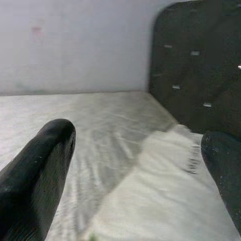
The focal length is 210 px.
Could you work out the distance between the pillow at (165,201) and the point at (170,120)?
Approximately 680 mm.

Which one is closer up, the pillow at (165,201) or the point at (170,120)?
The pillow at (165,201).

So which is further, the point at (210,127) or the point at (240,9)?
The point at (210,127).

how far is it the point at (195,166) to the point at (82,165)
Approximately 395 mm.

